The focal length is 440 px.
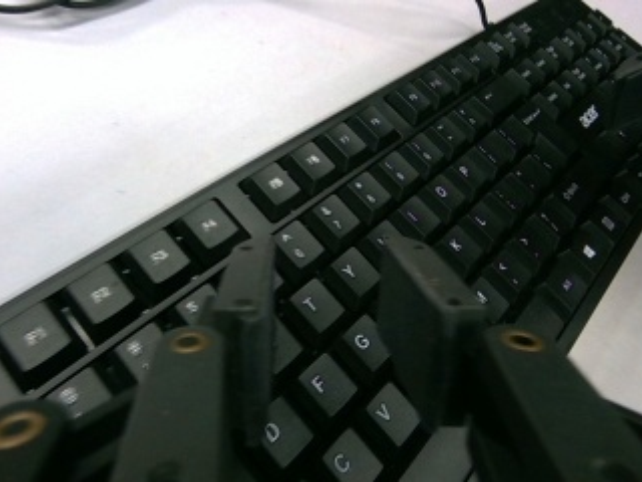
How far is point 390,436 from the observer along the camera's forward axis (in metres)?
0.12

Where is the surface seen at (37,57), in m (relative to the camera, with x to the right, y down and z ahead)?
(-0.120, -0.078, 0.175)

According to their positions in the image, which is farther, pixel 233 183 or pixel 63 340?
pixel 233 183

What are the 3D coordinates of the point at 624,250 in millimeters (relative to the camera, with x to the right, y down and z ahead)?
(135, 4, 203)

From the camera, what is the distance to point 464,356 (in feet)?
0.25

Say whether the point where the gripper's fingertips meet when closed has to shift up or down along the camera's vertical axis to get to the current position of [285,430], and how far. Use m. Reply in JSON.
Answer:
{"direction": "down", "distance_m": 0.043}

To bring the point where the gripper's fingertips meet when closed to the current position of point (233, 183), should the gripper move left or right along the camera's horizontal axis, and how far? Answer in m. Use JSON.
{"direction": "left", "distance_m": 0.033}

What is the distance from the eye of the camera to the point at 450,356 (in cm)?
7.6

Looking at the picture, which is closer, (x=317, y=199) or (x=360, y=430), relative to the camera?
(x=360, y=430)

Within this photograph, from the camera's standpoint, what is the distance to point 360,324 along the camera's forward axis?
13.7cm

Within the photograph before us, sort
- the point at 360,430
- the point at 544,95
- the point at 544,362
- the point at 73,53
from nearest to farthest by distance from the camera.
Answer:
the point at 544,362 < the point at 360,430 < the point at 73,53 < the point at 544,95

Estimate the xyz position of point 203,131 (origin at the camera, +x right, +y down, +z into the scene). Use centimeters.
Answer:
(-5.0, -4.7, 18.2)

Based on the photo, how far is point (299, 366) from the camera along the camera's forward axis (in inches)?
5.10

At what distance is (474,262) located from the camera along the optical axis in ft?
0.54

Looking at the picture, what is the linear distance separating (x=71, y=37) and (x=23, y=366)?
0.15 meters

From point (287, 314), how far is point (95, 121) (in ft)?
0.37

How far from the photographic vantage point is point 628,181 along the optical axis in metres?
0.22

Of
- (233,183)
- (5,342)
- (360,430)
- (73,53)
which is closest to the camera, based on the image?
(5,342)

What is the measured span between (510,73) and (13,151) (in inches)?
9.21

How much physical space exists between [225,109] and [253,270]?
0.418ft

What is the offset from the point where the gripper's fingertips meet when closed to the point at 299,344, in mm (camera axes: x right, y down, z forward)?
(-8, 23, 15)

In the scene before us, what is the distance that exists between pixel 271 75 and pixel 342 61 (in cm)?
4.4

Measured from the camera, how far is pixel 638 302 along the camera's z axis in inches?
8.30

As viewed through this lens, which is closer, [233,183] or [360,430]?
[360,430]

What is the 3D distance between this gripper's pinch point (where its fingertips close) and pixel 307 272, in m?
0.03

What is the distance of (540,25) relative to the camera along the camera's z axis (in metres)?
0.27

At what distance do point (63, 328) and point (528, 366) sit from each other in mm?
107
